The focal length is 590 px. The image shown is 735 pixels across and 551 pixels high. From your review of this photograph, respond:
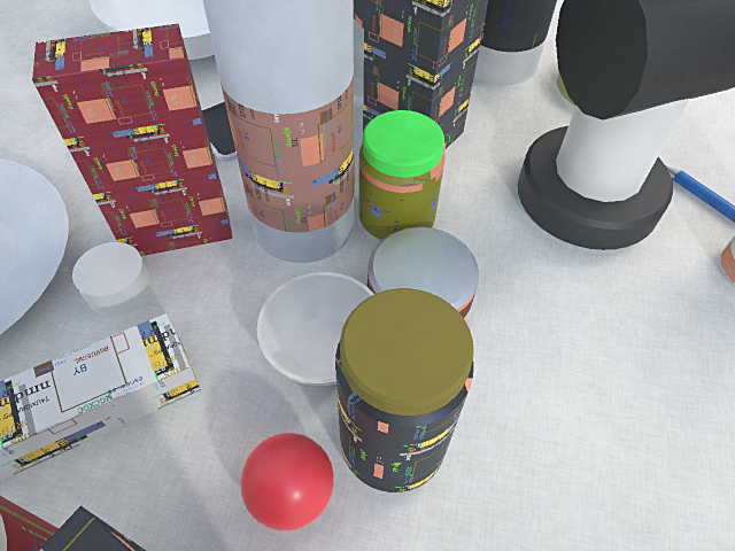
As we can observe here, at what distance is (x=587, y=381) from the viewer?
17.11 inches

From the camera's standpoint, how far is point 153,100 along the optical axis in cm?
38.0

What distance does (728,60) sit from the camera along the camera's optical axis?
1.240 feet

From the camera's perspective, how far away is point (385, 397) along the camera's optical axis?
27.5cm

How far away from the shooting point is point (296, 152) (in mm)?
393

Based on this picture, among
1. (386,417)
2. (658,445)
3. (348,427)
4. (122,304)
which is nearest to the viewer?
(386,417)

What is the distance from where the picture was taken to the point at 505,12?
0.57 m

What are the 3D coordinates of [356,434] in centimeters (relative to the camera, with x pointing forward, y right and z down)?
(32.3, -0.6, 8.7)

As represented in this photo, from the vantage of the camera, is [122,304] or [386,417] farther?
[122,304]

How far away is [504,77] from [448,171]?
5.81 inches

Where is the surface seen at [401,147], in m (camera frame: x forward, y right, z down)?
(0.439, 0.025, -0.095)

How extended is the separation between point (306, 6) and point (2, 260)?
342 millimetres

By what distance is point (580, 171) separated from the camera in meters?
0.48

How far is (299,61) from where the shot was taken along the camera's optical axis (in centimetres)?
33.9

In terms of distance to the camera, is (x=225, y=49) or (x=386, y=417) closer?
(x=386, y=417)

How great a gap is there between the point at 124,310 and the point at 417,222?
0.788 ft

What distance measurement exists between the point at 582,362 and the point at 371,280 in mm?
170

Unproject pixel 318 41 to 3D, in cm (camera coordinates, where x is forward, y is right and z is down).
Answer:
(33.5, -2.8, -13.2)

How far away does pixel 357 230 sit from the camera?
515mm

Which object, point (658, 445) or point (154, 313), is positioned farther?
point (154, 313)

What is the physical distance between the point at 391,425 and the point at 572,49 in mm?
300

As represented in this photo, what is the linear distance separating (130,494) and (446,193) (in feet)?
1.15

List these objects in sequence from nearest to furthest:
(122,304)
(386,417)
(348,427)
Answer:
(386,417) → (348,427) → (122,304)
